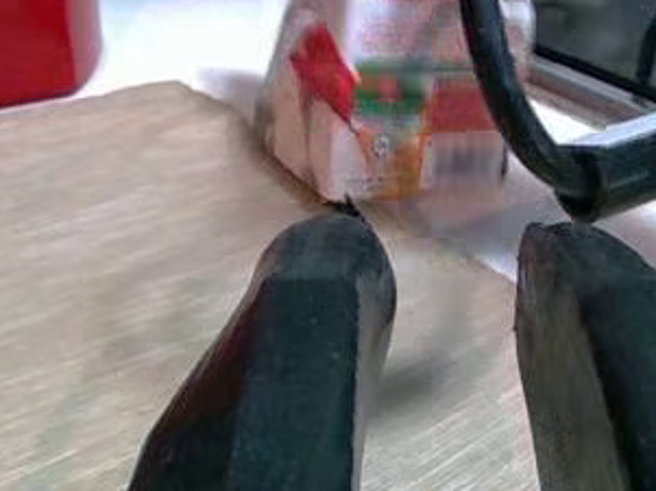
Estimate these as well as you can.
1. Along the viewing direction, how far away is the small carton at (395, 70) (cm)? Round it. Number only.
26
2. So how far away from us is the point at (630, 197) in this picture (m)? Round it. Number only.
0.14
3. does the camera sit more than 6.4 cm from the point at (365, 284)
yes
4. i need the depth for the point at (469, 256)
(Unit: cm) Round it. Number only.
26
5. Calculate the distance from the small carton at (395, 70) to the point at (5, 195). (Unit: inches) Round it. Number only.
5
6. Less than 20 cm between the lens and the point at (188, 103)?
no
